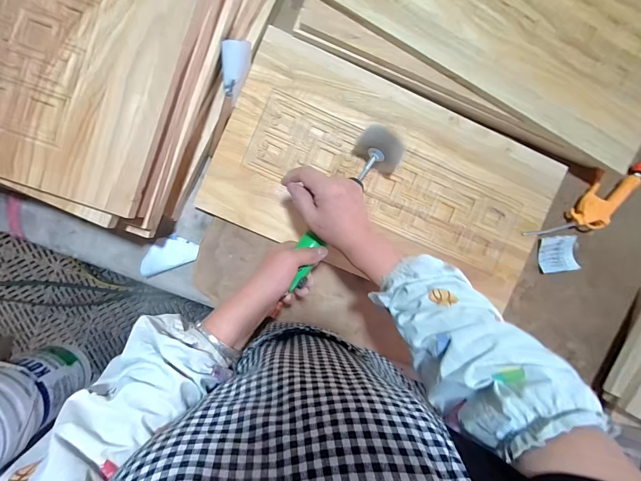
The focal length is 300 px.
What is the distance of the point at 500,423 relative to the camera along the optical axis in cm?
23.8

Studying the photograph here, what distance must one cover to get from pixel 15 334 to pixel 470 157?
1728mm

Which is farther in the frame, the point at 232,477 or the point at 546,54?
the point at 546,54

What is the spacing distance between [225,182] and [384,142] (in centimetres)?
26.4

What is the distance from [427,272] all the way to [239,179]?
334 millimetres

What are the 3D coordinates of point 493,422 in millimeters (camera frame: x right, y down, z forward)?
(142, 149, 244)

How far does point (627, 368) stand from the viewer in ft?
1.68

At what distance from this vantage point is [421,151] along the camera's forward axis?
0.51 meters

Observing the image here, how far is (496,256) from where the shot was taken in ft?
1.71

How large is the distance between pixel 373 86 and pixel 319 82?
3.59 inches

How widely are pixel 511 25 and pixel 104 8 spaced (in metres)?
0.56

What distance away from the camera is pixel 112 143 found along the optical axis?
13.97 inches

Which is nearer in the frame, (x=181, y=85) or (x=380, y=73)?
(x=181, y=85)

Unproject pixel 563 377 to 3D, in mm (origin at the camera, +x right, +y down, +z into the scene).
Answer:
(204, 115, 250)

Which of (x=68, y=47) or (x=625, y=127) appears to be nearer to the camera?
(x=68, y=47)

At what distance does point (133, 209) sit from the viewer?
0.37m

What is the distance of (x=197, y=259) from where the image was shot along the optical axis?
20.02 inches

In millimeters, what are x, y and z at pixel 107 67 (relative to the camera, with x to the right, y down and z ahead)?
(-250, -203, 350)

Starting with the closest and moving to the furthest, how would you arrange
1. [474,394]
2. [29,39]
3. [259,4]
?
1. [474,394]
2. [29,39]
3. [259,4]

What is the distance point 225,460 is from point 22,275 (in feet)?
5.00

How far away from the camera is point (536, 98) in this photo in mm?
465

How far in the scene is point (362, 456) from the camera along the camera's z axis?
175 mm

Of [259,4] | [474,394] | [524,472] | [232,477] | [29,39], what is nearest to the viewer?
[232,477]
